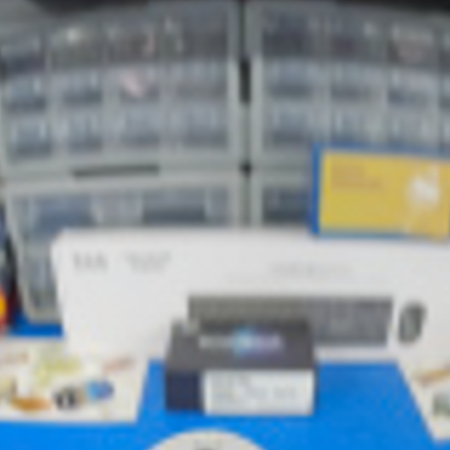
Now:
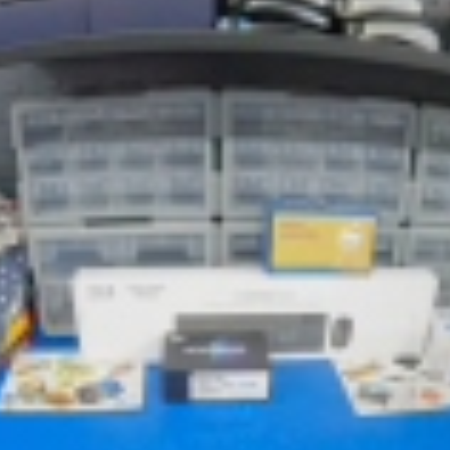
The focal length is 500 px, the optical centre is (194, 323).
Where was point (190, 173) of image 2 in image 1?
[210, 107]
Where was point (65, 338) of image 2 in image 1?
[50, 325]
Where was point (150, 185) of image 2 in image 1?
[157, 123]
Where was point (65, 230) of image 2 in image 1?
[49, 185]
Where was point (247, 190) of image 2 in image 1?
[286, 129]
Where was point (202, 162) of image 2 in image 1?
[225, 91]
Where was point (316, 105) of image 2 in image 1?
[373, 19]
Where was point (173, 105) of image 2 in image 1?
[185, 17]
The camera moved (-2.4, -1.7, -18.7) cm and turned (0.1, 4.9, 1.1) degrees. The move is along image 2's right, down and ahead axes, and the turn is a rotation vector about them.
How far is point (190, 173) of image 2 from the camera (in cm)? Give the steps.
In image 1: (210, 107)
Lens distortion: too large to triangulate
Depth ≈ 67.5 cm
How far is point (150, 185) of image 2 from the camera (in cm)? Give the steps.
In image 1: (157, 123)
Lens distortion: too large to triangulate
Depth ≈ 68.7 cm
